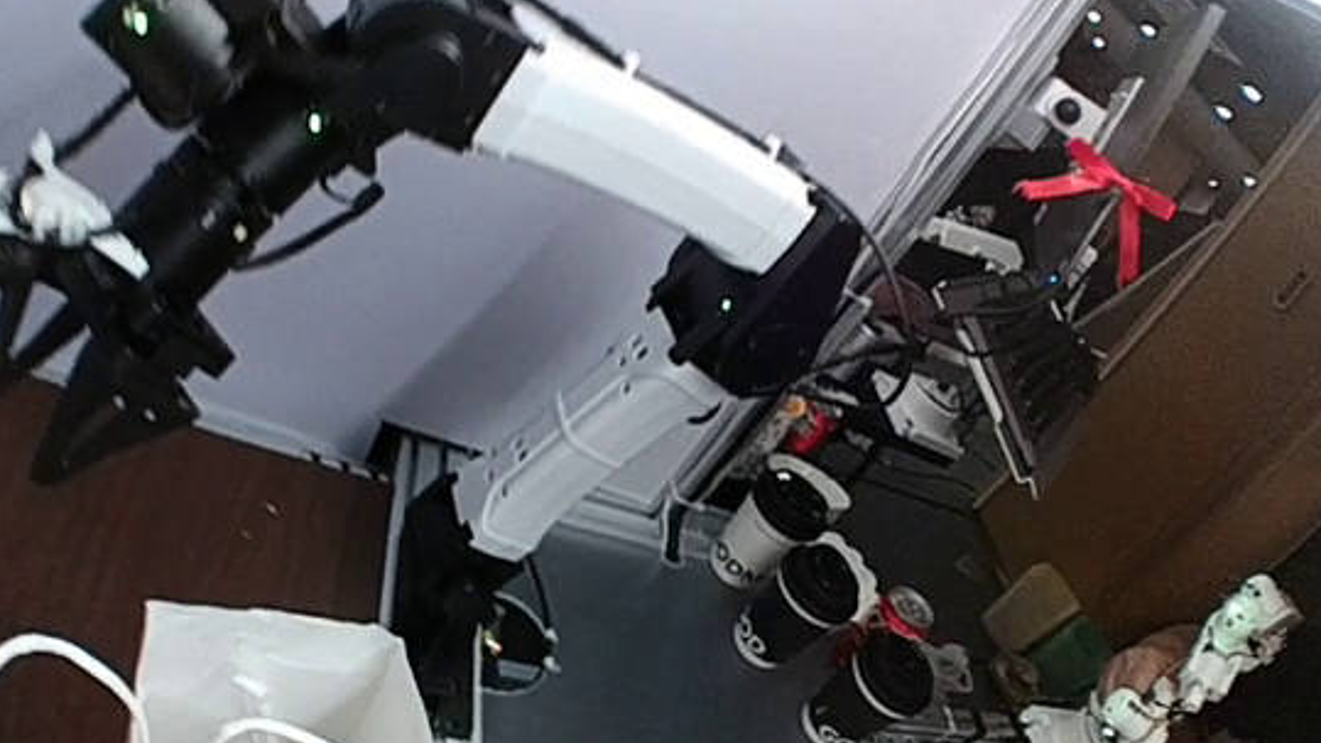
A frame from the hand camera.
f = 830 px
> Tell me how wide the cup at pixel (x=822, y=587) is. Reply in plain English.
The estimated width of the cup at pixel (x=822, y=587) is 3 inches.
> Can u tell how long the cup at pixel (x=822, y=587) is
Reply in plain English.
At full length, the cup at pixel (x=822, y=587) measures close to 6 inches.
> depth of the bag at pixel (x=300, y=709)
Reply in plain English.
The camera sees the bag at pixel (x=300, y=709) at a depth of 14 inches.
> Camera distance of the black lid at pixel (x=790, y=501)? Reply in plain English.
The range from the camera to the black lid at pixel (x=790, y=501) is 33 inches.
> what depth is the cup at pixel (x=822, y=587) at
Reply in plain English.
From where the picture was taken, the cup at pixel (x=822, y=587) is about 30 inches away.
